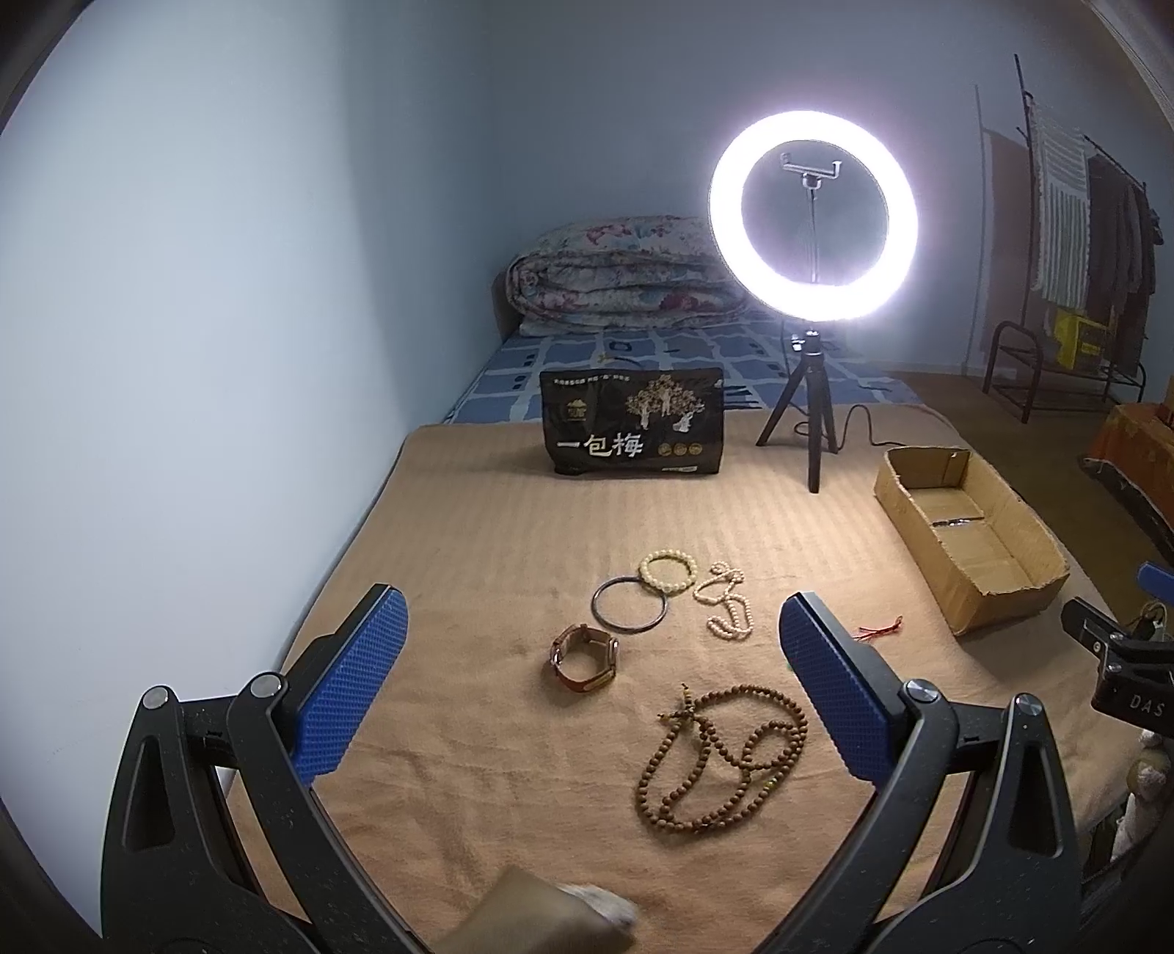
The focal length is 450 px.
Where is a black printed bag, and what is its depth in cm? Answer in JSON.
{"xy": [605, 419], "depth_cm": 58.4}
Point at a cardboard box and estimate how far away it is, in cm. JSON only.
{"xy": [947, 492], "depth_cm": 48.1}
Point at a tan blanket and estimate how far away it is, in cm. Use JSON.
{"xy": [475, 766], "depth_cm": 27.9}
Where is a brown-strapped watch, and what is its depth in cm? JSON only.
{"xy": [580, 634], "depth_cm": 37.7}
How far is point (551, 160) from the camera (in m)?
1.37
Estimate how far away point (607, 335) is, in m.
1.24
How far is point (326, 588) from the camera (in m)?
0.44
